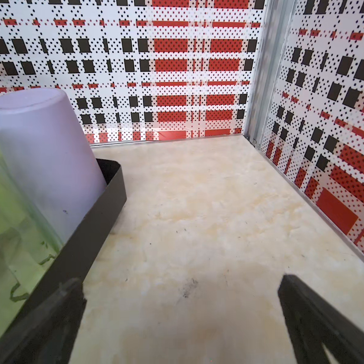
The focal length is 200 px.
Compute the lateral displacement of the lilac tumbler at (44, 151) from the center of the fingertips.
Answer:
112 mm to the left
remaining fingertip advance to the lilac tumbler at (44, 151)?
Answer:
95 mm
In the wrist camera, up or down from the end effector centerline, how far is the lilac tumbler at (44, 151)?
Answer:
32 mm up
